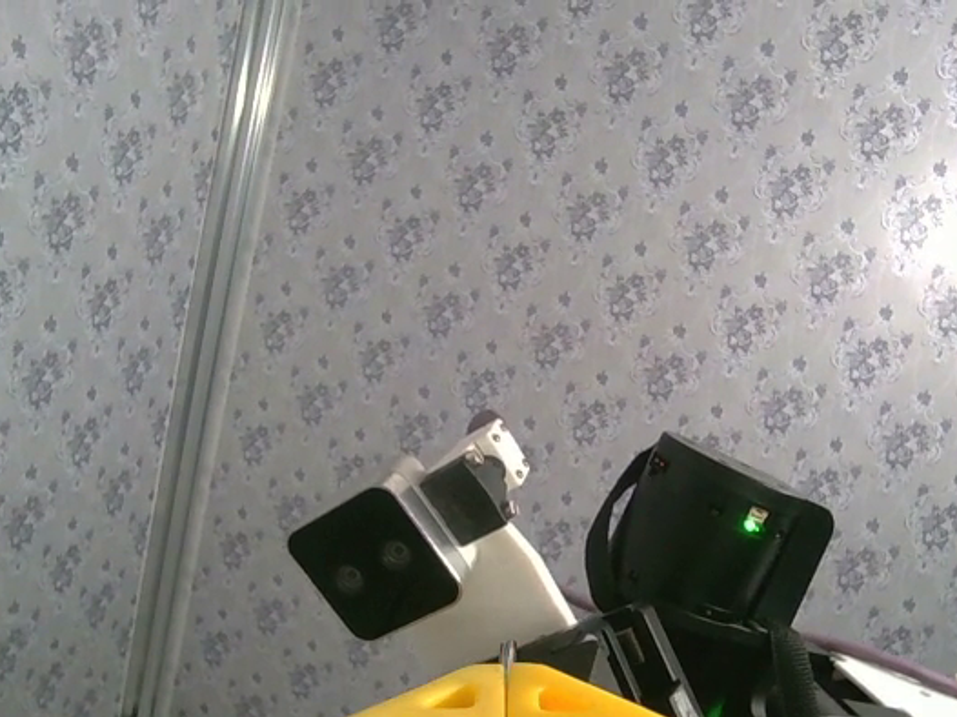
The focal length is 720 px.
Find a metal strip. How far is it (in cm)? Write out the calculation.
Location: (253, 104)
Endpoints: (178, 358), (228, 367)
Size in pixels = √((228 − 178)² + (367 − 358)²) = 51 px
True size ≈ 5.2 cm
Distance = focal length × true size ÷ size in pixels = 720 × 5.2 ÷ 51 = 73.4 cm
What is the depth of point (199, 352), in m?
0.77
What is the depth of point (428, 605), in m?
0.20
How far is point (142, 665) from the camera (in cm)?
84.4
